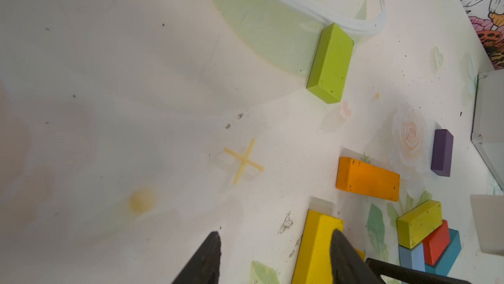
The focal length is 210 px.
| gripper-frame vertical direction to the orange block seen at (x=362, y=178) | Down |
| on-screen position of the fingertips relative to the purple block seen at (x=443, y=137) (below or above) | Below |
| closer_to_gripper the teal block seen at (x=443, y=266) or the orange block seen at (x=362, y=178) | The orange block |
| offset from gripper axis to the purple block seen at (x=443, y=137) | 9.7 in to the right, 2.6 in down |
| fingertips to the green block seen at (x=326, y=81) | 4.9 in |
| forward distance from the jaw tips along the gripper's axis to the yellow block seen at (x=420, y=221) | 4.5 in |
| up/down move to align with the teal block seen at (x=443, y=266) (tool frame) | 7.7 in down |
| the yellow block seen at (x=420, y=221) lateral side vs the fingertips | Right |
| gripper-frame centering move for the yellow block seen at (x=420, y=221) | 6.8 in to the right, 4.9 in down |
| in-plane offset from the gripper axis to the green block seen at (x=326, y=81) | 1.6 in to the right, 1.5 in up |
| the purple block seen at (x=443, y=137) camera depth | 12.2 in |
